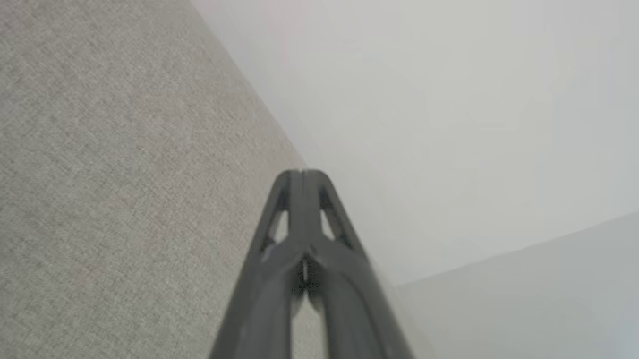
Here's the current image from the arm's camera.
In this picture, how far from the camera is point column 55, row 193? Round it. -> Looks like 18 cm.
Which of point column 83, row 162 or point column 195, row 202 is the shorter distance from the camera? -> Should be point column 83, row 162.
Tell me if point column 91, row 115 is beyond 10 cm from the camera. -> Yep
